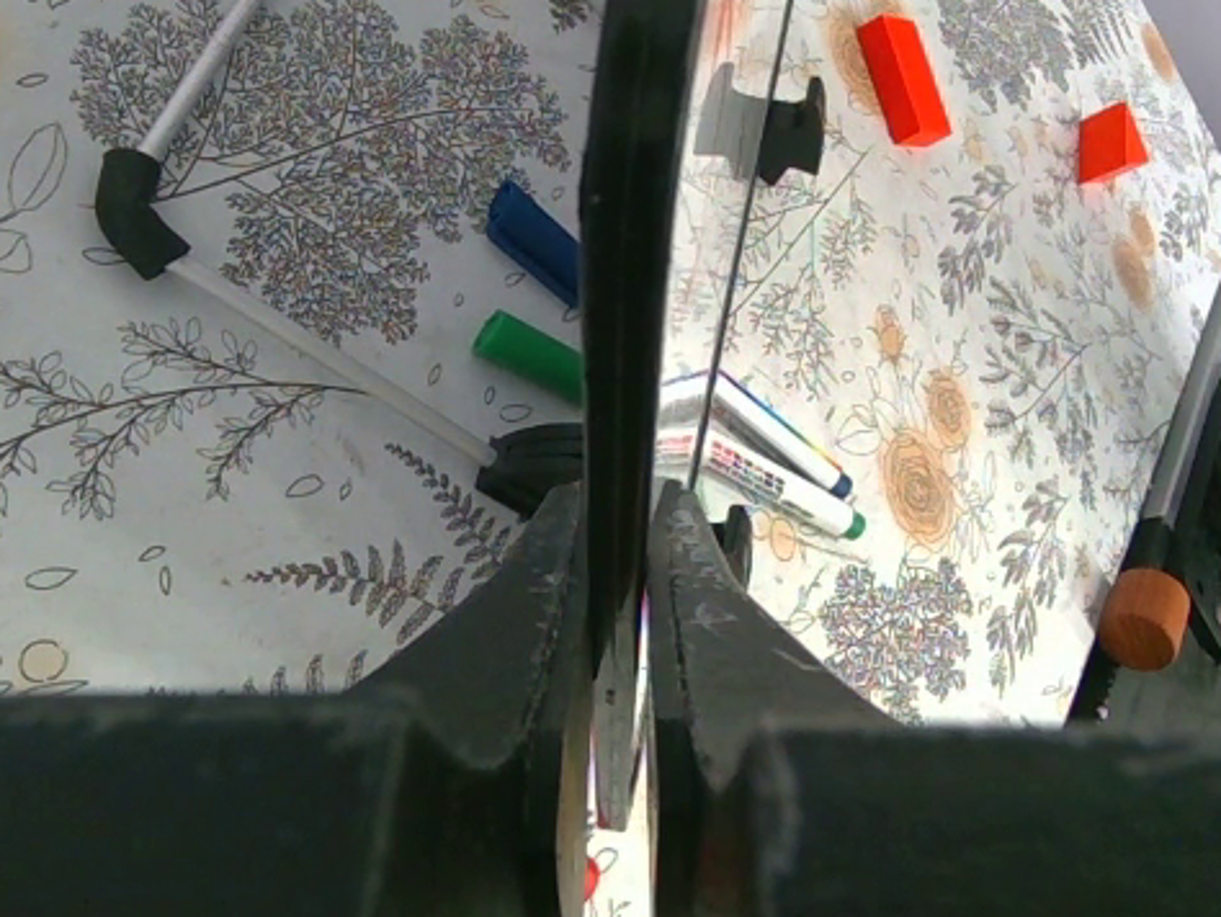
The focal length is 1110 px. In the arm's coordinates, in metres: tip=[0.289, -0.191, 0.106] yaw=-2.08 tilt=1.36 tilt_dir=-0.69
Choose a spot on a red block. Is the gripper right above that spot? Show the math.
Red block: pixel (910, 99)
Spot straight below the gripper: (294, 624)
Offset right in the image ≈ 0.217 m
Offset up in the image ≈ 0.230 m
Image right, in the arm's axes = (cos(yaw), sin(yaw)) = (cos(-2.08), sin(-2.08)) = (-0.487, -0.873)
Image up, in the arm's axes = (-sin(yaw), cos(yaw)) = (0.873, -0.487)
Move = offset right * image right + offset up * image up = 0.217 * (-0.487, -0.873) + 0.230 * (0.873, -0.487) = (0.095, -0.301) m
Goal = tip + move = (0.289, -0.191) + (0.095, -0.301) = (0.384, -0.492) m
Length of the move = sqrt(0.095^2 + (-0.301)^2) = 0.316 m
Lined up (within 0.02 m)? 0.316 >= 0.02, so no
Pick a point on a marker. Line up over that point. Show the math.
Marker: pixel (774, 490)
Spot straight below the gripper: (294, 624)
Offset right in the image ≈ 0.135 m
Offset up in the image ≈ 0.055 m
Image right, in the arm's axes = (cos(yaw), sin(yaw)) = (cos(-2.08), sin(-2.08)) = (-0.487, -0.873)
Image up, in the arm's axes = (-sin(yaw), cos(yaw)) = (0.873, -0.487)
Move = offset right * image right + offset up * image up = 0.135 * (-0.487, -0.873) + 0.055 * (0.873, -0.487) = (-0.018, -0.145) m
Goal = tip + move = (0.289, -0.191) + (-0.018, -0.145) = (0.271, -0.336) m
Length of the move = sqrt((-0.018)^2 + (-0.145)^2) = 0.146 m
Lined up already (within 0.02 m)? 0.146 >= 0.02, so no
